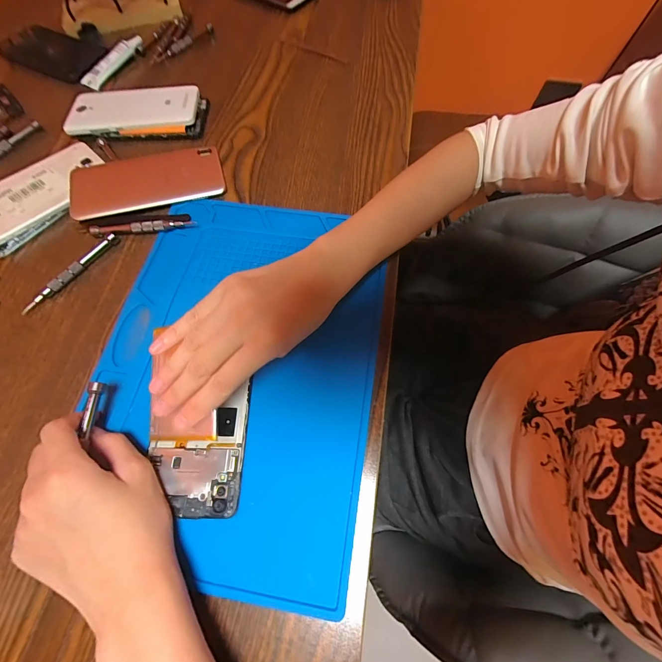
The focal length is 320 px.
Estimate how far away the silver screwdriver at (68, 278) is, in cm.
30.4
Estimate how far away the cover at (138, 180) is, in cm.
34.1
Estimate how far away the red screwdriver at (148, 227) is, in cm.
32.0
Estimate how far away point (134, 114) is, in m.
0.379
